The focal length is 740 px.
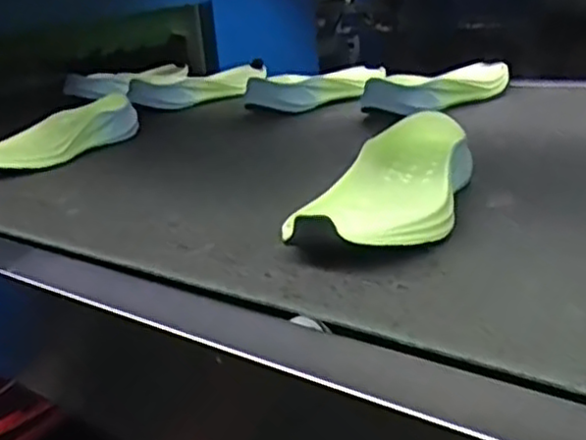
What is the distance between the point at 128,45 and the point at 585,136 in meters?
0.88

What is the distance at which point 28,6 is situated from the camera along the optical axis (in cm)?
100.3

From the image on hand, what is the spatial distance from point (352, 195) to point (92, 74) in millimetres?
949

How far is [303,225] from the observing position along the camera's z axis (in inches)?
18.29

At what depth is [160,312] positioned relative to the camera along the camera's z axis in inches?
17.18

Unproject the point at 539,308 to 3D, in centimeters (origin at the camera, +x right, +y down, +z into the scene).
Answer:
(13.1, 4.7, 39.6)

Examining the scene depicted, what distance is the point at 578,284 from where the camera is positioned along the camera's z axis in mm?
421

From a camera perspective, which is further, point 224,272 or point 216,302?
point 224,272

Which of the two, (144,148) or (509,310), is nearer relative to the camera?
(509,310)

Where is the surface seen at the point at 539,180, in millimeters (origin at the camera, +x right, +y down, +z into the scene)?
(206, -33, 623)

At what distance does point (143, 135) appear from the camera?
3.116 feet

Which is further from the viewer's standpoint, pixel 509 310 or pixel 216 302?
pixel 216 302

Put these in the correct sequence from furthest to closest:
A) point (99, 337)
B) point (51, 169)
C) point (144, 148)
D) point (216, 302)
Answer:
point (99, 337) → point (144, 148) → point (51, 169) → point (216, 302)

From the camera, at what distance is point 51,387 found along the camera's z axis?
117.1 cm

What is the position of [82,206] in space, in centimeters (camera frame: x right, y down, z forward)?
(-19.6, -1.2, 68.9)

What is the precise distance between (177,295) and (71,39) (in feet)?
2.83

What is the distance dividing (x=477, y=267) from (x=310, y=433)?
33.4cm

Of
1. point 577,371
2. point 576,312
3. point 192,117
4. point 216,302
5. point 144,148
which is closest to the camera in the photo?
point 577,371

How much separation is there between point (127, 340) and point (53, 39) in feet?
1.59

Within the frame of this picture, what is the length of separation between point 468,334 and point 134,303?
19.8cm

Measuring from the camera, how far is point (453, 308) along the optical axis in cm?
40.7

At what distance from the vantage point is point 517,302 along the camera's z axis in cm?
40.6

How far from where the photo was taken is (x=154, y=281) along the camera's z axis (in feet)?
1.58
